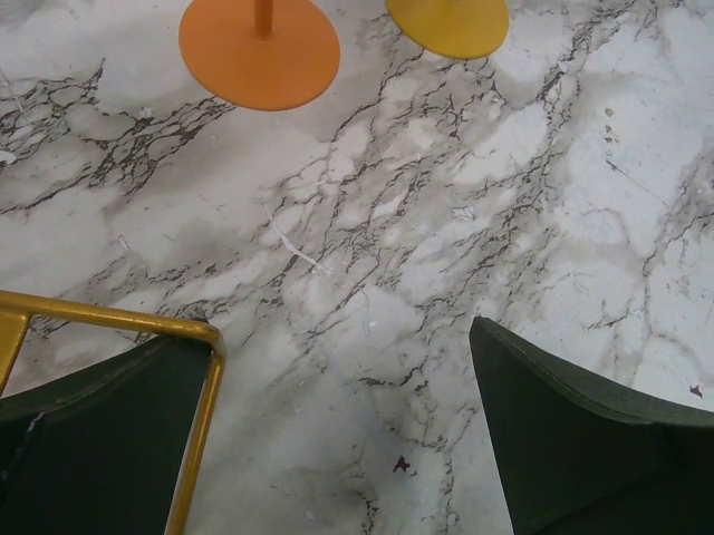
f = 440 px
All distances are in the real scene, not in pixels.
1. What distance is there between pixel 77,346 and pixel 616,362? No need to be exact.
The distance of pixel 77,346 from pixel 616,362 is about 23 centimetres.
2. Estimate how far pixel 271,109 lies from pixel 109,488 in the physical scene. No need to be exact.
A straight line from pixel 109,488 to pixel 271,109 would be 16 centimetres long.
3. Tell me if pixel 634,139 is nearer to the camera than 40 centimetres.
yes
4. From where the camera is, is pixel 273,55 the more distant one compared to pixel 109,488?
yes
